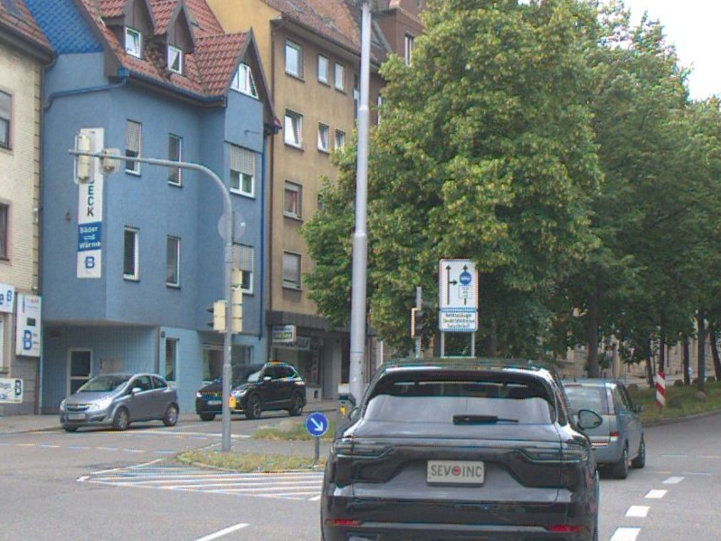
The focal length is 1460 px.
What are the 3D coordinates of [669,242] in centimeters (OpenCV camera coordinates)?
(914, -78, 4303)

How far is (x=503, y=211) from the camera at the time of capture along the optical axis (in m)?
35.6

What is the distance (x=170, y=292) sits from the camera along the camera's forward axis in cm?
4912

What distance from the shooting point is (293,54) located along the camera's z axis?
58.9 meters

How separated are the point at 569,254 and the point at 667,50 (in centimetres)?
1734

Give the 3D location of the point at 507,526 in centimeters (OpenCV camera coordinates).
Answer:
(92, 154, 912)

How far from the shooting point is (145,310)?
4771 cm

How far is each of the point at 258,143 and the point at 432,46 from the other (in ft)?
59.9

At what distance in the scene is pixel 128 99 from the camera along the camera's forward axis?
1861 inches

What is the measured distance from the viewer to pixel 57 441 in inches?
1374

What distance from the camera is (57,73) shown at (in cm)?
4701

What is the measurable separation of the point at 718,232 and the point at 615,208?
384 cm

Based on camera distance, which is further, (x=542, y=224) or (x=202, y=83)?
(x=202, y=83)

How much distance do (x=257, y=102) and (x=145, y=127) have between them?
5.93 m

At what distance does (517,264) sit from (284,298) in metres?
22.6

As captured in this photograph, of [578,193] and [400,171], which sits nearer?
[400,171]

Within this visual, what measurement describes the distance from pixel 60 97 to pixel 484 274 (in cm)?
1702

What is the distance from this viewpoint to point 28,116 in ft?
151

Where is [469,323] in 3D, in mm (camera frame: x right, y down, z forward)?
(2565, 1184, 34019)

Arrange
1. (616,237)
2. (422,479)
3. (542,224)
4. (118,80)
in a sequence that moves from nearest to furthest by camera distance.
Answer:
(422,479)
(542,224)
(616,237)
(118,80)

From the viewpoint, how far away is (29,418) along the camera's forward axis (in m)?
44.8

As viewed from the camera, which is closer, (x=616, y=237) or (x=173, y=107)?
(x=616, y=237)

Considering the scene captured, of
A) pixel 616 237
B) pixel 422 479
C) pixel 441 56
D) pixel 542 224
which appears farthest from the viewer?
pixel 616 237
